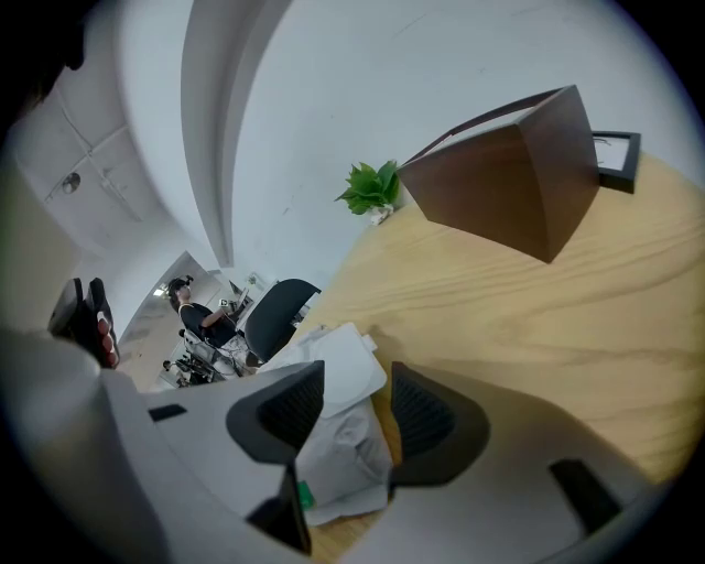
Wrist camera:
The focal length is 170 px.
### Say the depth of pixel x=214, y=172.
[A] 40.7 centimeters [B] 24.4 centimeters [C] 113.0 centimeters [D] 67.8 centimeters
[D]

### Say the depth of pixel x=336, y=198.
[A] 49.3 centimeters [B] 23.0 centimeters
[A]

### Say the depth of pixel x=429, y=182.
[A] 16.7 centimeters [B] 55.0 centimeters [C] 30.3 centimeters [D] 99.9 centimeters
[A]

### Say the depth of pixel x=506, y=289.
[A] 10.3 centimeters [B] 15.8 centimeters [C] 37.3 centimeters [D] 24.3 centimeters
[A]

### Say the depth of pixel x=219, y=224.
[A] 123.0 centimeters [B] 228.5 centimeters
[A]

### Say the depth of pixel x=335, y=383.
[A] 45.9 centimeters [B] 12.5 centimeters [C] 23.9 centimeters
[B]

